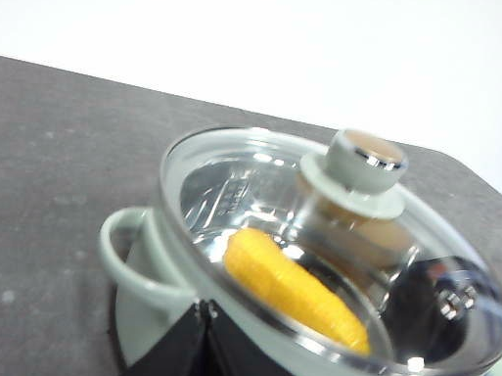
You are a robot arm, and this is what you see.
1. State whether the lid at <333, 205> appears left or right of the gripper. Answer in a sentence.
Relative to the gripper, the lid at <333, 205> is on the right.
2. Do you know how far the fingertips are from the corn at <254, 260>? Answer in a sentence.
Measured at the fingertips, my distance to the corn at <254, 260> is 8.1 in.
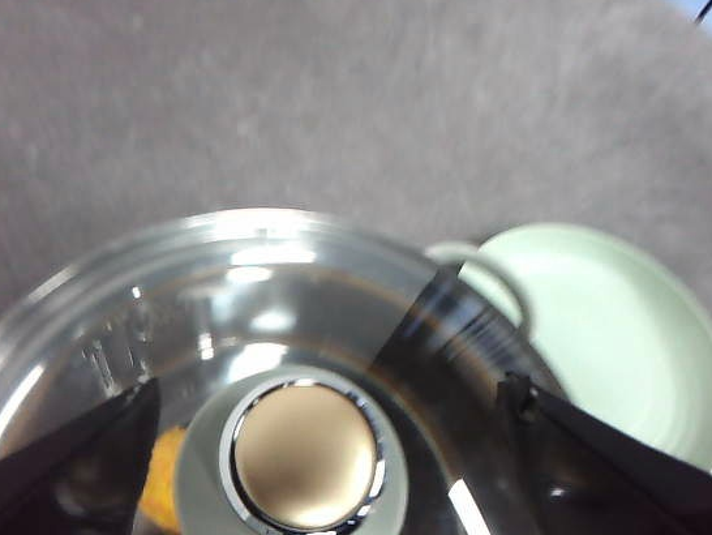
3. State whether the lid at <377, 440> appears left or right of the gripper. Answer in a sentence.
Relative to the gripper, the lid at <377, 440> is on the right.
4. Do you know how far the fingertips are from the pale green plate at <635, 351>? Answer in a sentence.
Measured at the fingertips, my distance to the pale green plate at <635, 351> is 14.7 in.
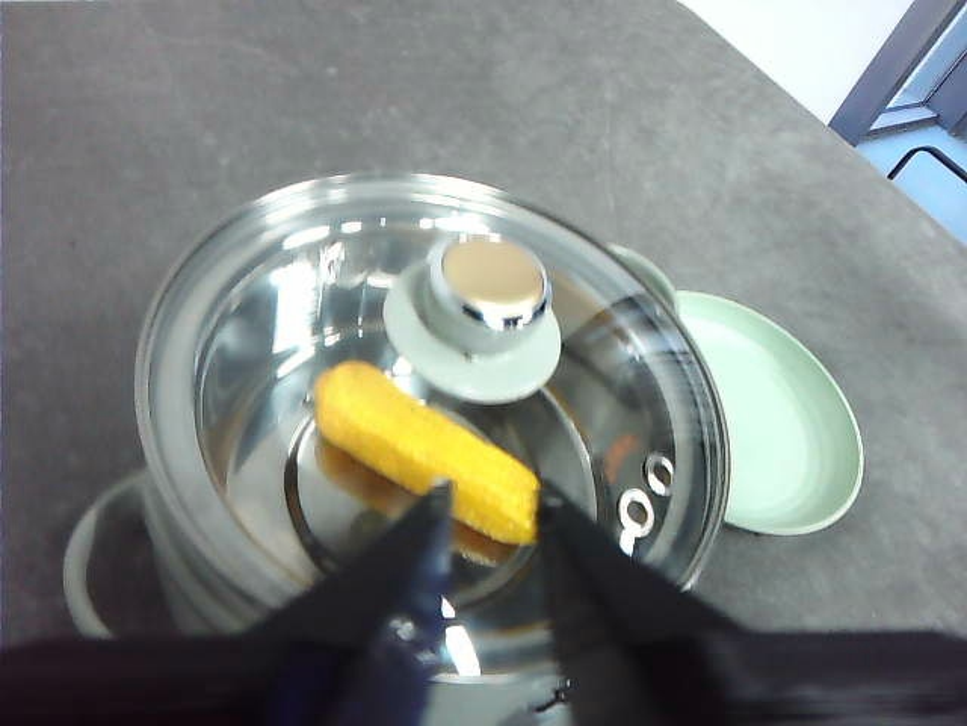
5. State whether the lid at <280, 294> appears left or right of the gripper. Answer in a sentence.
Relative to the gripper, the lid at <280, 294> is on the left.
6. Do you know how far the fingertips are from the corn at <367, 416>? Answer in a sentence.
Measured at the fingertips, my distance to the corn at <367, 416> is 7.5 in.
